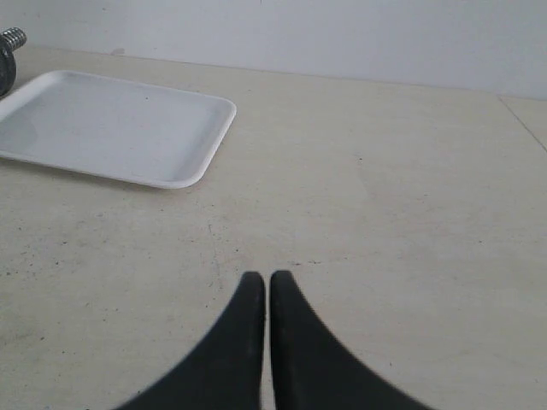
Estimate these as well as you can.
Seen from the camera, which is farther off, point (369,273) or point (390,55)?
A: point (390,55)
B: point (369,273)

A

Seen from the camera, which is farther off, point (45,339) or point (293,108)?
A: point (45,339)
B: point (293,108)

B

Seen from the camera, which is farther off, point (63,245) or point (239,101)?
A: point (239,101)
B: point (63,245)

A

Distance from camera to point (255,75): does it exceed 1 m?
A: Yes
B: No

B

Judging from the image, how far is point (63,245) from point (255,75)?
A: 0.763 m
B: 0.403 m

B

